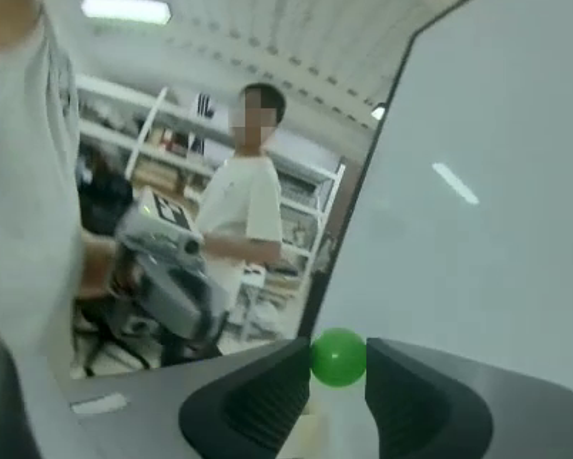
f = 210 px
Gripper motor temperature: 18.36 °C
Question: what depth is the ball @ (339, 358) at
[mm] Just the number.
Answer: 91

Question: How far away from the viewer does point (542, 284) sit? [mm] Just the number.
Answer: 68

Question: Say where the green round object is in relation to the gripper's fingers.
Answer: Between the two fingertips

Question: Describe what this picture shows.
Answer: A gripper's two dark fingers are around a shiny green ball beside a large pale panel, with people in white shirts and cluttered shelves blurred in the background.

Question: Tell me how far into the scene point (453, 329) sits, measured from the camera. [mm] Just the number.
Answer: 120

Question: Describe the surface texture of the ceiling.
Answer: Ridged, with parallel lines

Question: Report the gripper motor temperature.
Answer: 18.36 °C

